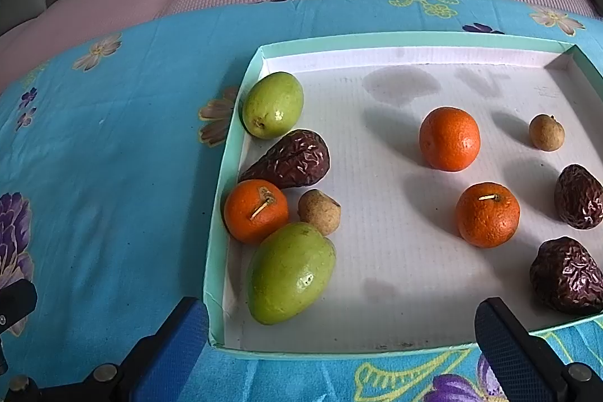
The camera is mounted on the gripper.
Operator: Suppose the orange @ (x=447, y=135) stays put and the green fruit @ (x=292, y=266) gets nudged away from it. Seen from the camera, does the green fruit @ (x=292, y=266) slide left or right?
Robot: left
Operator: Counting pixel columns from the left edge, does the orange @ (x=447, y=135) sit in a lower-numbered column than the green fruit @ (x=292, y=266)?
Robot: no
